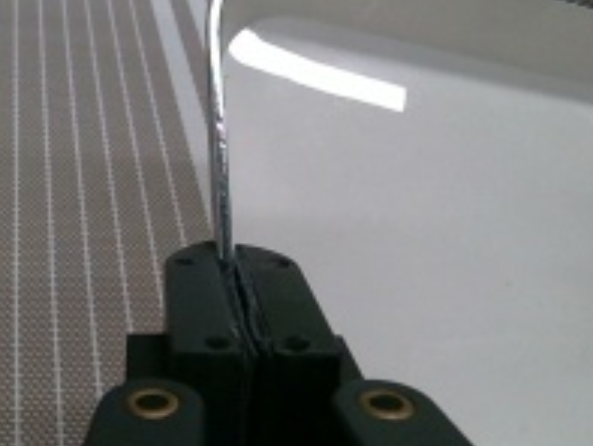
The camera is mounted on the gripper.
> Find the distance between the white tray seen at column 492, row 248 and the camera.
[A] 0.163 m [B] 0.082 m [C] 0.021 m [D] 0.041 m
A
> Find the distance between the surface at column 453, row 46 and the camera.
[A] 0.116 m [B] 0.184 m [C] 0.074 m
B
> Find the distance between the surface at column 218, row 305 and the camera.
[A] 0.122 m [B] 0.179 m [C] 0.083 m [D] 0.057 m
C
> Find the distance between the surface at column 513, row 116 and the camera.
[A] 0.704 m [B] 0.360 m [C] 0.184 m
C
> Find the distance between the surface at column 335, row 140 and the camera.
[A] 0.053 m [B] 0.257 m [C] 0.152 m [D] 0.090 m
C
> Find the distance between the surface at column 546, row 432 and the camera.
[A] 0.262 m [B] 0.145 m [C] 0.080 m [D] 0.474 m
B
